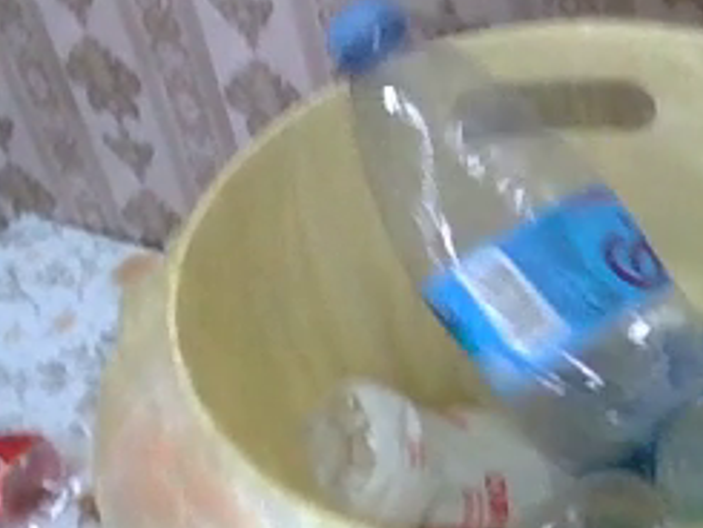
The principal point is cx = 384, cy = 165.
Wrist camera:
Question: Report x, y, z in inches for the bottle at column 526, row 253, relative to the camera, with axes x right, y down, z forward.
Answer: [2.0, 1.2, 15.4]

